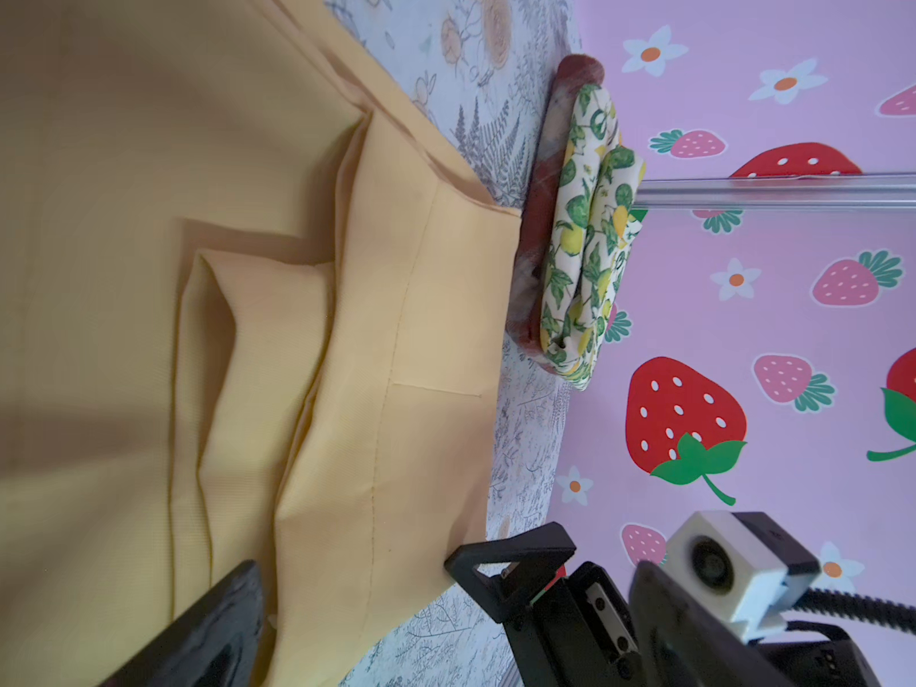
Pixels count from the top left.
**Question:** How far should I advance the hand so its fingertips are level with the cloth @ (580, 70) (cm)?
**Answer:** approx. 28.8cm

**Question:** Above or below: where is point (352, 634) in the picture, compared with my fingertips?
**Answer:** below

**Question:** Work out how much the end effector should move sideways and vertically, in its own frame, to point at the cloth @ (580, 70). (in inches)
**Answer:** right by 4.1in / up by 5.6in

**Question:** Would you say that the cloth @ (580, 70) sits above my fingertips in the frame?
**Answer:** yes

